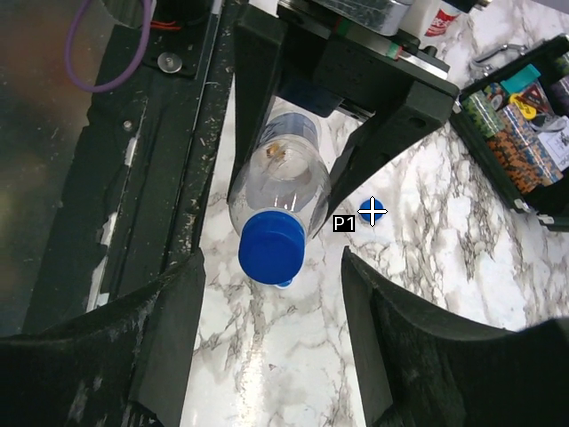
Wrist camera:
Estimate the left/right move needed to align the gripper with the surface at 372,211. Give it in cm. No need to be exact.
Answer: 12 cm right
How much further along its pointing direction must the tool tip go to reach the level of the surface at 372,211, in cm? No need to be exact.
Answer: 22 cm
